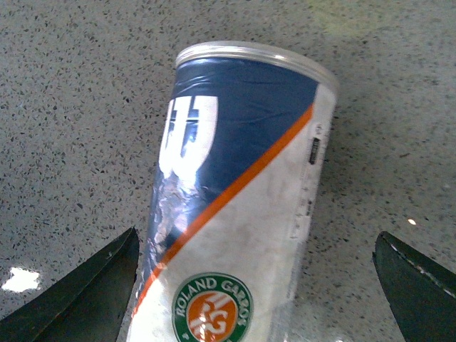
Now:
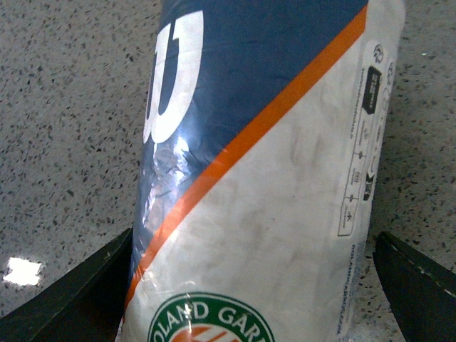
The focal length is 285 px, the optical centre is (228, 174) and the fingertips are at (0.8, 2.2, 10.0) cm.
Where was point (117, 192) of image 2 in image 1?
[117, 205]
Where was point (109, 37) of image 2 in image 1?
[110, 83]
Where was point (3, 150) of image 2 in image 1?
[25, 172]
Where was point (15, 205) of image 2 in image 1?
[35, 216]
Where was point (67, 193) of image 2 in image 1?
[77, 206]
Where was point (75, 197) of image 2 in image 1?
[83, 209]
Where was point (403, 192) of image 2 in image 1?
[336, 202]
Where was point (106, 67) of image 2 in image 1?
[108, 106]
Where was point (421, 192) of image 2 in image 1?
[349, 201]
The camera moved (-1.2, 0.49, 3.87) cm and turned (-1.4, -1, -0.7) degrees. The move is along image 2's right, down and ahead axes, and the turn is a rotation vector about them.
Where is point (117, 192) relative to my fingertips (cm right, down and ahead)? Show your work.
Same point in image 1: (117, 205)
Lens distortion: small
Corrected for the turn = (117, 205) rotated by (1.4, 1, 0.7) degrees = (123, 196)
Disparity in x = 123 − 117 = 6 px, too small to triangulate
Depth ≈ 13.4 cm
Right of the camera = (x − centre x) × depth ÷ focal length = (117 − 228) × 13.4 ÷ 285 = -5.2 cm
Down from the camera = (y − centre y) × depth ÷ focal length = (192 − 174) × 13.4 ÷ 285 = 0.8 cm
Offset = (right, down, depth) − fingertips = (-5.2, 0.8, 13.4) − (0.8, 2.2, 10.0) = (-6.0, -1.4, 3.4) cm
Between the fingers? no
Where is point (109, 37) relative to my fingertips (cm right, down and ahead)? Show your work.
Same point in image 1: (110, 83)
Lens distortion: small
Corrected for the turn = (110, 83) rotated by (1.4, 1, 0.7) degrees = (116, 75)
Disparity in y = 75 − 37 = 38 px
Pixels from centre = 75 − 174 = -99 px
Depth = (focal length × move down − pixels from centre × move ahead) ÷ disparity = (285 × 0.49 − (-99) × 3.87) ÷ 38 = (139.65 − (-383.13)) ÷ 38 = 522.78 ÷ 38 = 13.8 cm
Right of the camera = (x − centre x) × depth ÷ focal length = (109 − 228) × 13.8 ÷ 285 = -5.8 cm
Down from the camera = (y − centre y) × depth ÷ focal length = (37 − 174) × 13.8 ÷ 285 = -6.6 cm
Offset = (right, down, depth) − fingertips = (-5.8, -6.6, 13.8) − (0.8, 2.2, 10.0) = (-6.6, -8.8, 3.8) cm
Between the fingers? no
